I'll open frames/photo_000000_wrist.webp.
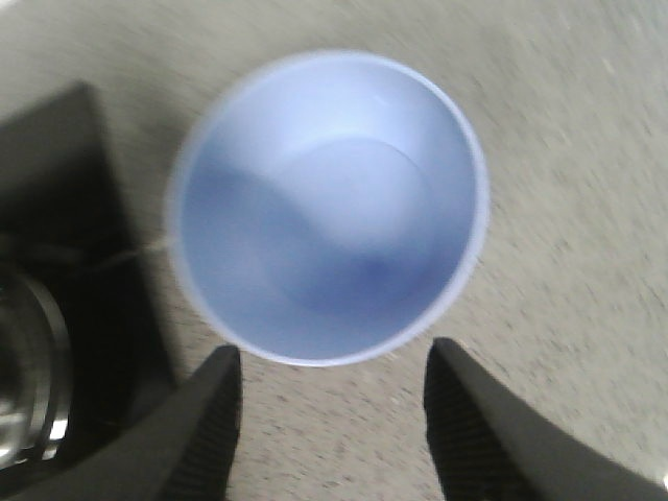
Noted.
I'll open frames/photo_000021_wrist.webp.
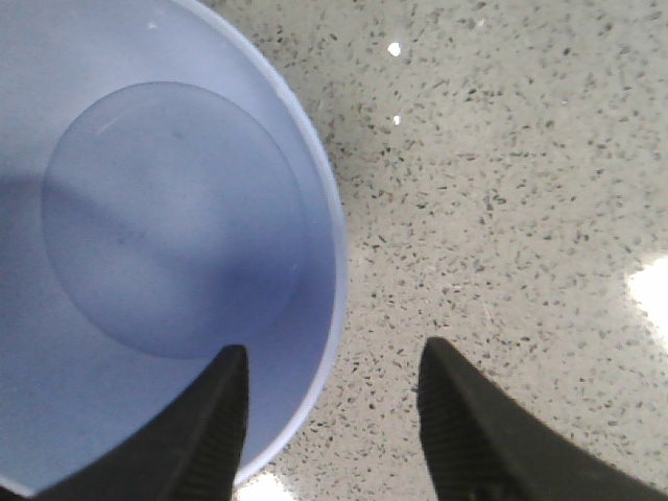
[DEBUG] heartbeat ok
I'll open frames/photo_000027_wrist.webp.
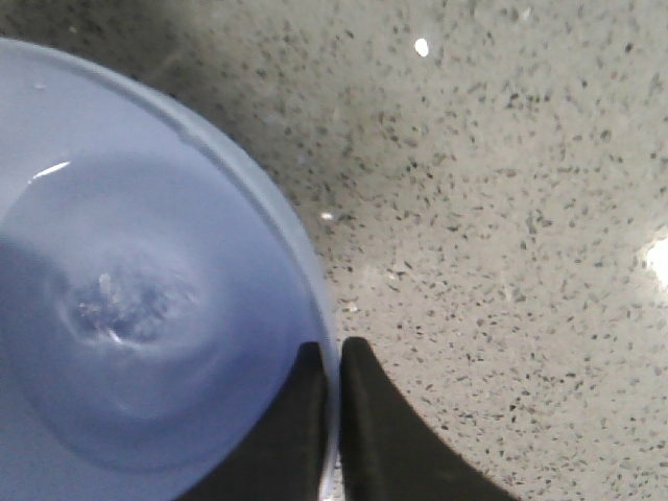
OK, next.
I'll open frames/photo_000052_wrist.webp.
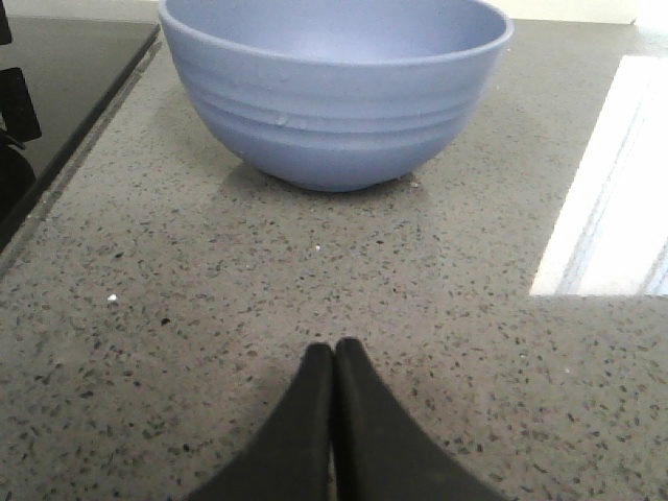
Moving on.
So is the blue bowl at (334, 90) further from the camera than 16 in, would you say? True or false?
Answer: False.
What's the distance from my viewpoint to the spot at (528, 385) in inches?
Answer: It's 6.2 in away.
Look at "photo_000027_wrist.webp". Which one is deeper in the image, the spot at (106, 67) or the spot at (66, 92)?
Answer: That's the spot at (106, 67).
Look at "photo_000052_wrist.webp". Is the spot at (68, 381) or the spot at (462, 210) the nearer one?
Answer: The spot at (68, 381) is closer to the camera.
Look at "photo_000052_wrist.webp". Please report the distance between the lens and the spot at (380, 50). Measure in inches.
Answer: Roughly 12.3 in from the viewpoint.
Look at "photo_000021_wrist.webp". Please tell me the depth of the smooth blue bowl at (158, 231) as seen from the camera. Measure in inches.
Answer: Roughly 8.0 in from the viewpoint.
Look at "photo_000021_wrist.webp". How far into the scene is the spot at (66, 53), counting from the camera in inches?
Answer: Close to 6.4 in.
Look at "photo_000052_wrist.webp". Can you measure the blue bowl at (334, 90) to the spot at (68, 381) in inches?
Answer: Somewhere around 4.8 in.
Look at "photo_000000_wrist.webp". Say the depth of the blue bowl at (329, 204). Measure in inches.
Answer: Depth: 11.9 in.
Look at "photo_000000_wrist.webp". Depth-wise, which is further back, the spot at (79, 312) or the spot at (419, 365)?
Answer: It would be the spot at (79, 312).
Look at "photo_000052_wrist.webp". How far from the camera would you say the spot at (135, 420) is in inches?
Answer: The depth is 5.5 in.
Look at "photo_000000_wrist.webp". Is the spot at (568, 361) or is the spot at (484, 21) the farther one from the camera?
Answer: The spot at (484, 21) lies farther out.
